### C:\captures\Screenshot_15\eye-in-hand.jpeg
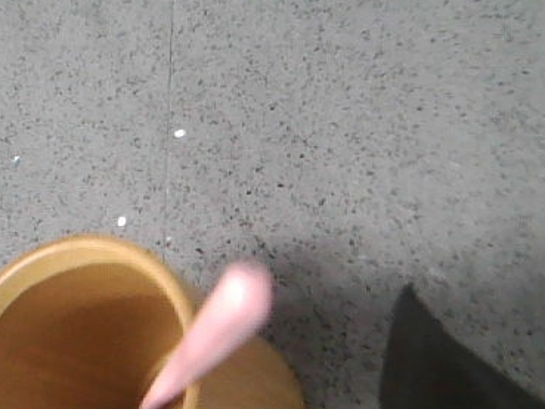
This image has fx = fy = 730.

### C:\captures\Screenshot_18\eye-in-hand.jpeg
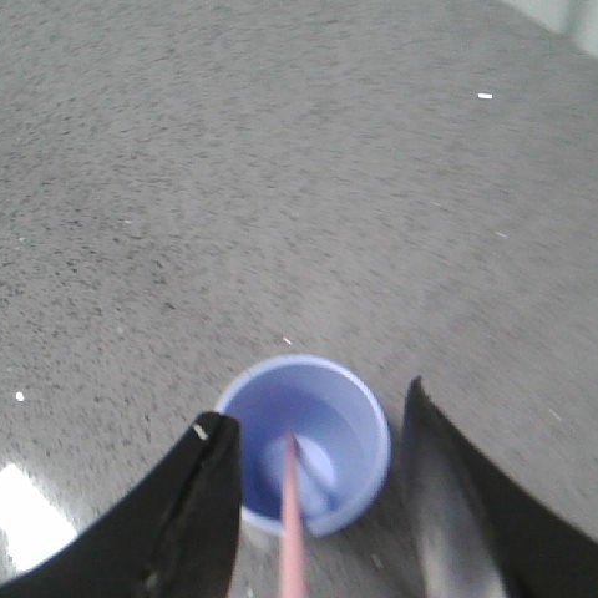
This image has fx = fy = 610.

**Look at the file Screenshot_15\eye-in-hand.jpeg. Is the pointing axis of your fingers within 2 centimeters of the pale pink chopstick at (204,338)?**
yes

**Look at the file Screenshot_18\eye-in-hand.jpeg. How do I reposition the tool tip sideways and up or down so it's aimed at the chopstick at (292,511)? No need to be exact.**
Just 1 centimeter left and 9 centimeters down.

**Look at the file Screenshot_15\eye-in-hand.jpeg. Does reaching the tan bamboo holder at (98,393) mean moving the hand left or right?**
That's left.

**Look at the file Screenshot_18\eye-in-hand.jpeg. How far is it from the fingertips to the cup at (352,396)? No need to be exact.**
Distance is 17 centimeters.

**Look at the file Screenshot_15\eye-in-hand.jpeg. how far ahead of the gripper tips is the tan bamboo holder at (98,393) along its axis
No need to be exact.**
The tan bamboo holder at (98,393) is 14 centimeters ahead.

